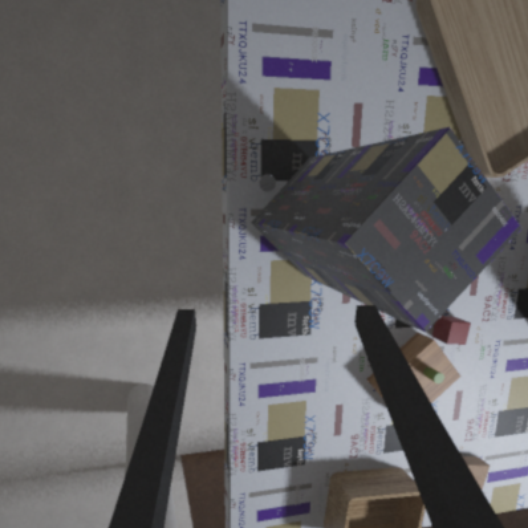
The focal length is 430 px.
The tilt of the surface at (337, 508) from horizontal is 90 deg.
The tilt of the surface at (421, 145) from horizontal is 90 deg.
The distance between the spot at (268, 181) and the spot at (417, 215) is 22.8 cm.
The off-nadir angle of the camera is 19 deg.
